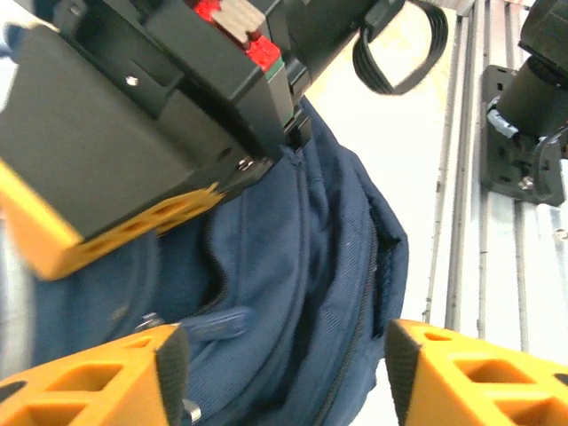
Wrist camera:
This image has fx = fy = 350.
Compare the spot at [174, 52] with the spot at [436, 104]: which one is closer to the camera?
A: the spot at [436, 104] B: the spot at [174, 52]
B
Compare the spot at [173, 98] with the spot at [488, 98]: which one is closer to the camera?
A: the spot at [488, 98] B: the spot at [173, 98]
B
Compare the spot at [398, 209] with the spot at [481, 104]: which one is closer to the camera?
A: the spot at [398, 209] B: the spot at [481, 104]
A
Determine the distance from the spot at [174, 52] to the spot at [436, 104].
A: 36.9 centimetres B: 17.8 centimetres C: 8.6 centimetres
A
Work out how far the spot at [398, 209] is from the spot at [173, 98].
A: 13.0 centimetres B: 6.8 centimetres C: 47.1 centimetres D: 24.8 centimetres
D
depth from camera for the spot at [515, 64]
A: 43.8 centimetres B: 21.8 centimetres
A
